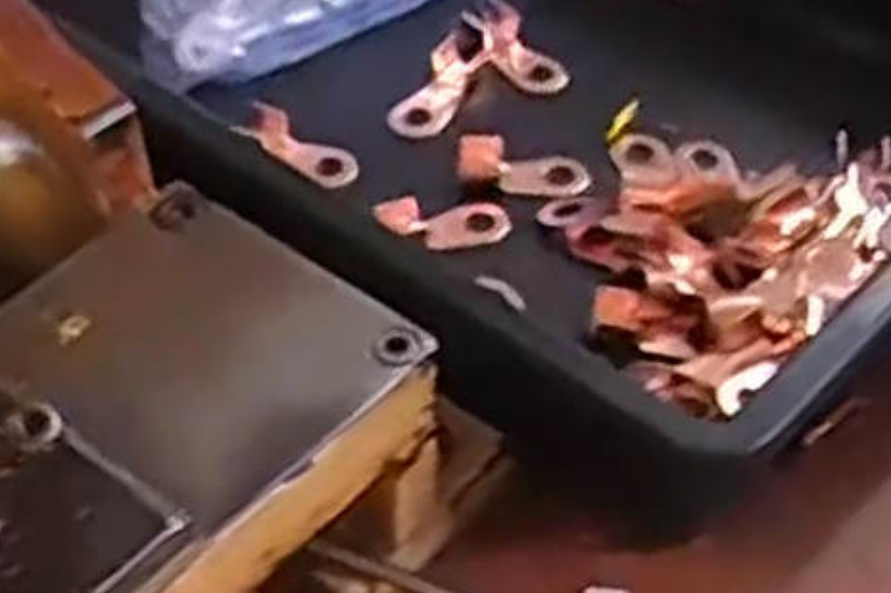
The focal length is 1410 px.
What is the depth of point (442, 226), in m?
0.441
